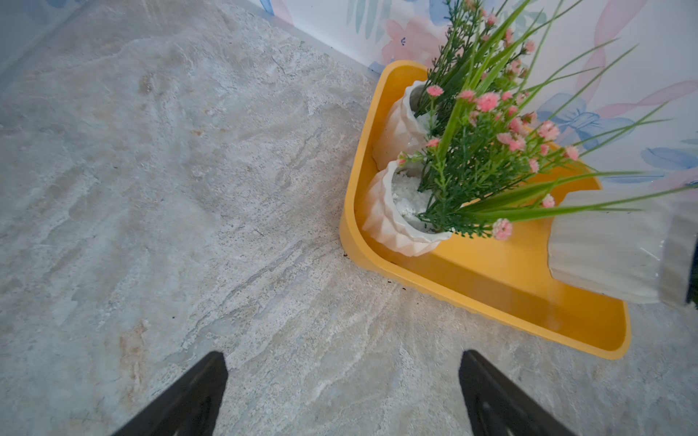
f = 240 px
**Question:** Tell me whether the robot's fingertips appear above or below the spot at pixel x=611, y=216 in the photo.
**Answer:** below

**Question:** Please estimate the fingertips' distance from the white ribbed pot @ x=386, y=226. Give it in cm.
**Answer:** 13.7 centimeters

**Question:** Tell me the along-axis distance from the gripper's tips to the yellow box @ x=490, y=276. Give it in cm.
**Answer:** 19.1 centimeters

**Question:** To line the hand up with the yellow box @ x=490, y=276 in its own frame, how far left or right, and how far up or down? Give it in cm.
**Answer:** 19.2 centimeters right; 11.5 centimeters down

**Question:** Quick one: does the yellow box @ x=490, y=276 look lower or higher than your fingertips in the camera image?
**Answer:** higher

